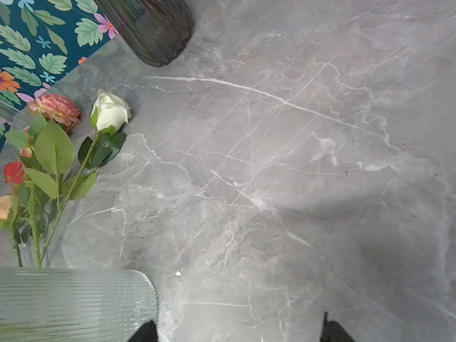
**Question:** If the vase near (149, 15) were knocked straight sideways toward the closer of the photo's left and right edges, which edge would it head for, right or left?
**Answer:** Left.

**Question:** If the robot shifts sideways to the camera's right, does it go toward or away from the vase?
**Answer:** Away from.

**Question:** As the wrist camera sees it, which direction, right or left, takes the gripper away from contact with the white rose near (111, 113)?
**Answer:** Right.

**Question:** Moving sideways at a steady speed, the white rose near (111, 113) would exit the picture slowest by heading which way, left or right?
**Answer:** Right.

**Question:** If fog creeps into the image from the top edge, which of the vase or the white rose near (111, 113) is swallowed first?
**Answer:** The vase.

